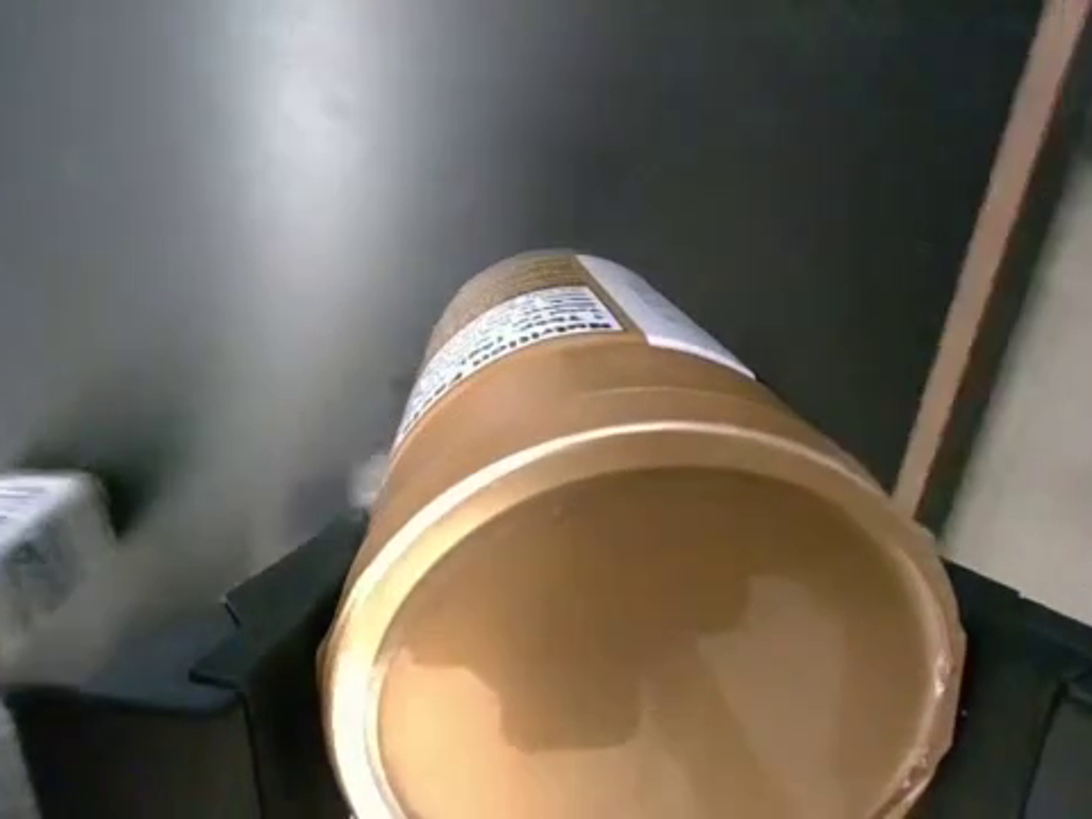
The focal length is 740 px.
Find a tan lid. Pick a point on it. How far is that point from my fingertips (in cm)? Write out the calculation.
Where the fingertips would meet: at (591, 545), depth ≈ 11.0 cm
Tan lid: at (644, 638), depth ≈ 7.5 cm
Ahead = object depth − fingertip depth = 7.5 − 11.0 = -3.5 cm
Right of the fingertips ≈ 0.2 cm
Down from the fingertips ≈ 0.4 cm
Distance = √(ahead² + right² + down²) = √((-3.5)² + 0.2² + 0.4²) = 3.5 cm
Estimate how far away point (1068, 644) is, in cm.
6.4
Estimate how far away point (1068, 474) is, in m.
0.297
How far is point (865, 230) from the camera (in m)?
0.265
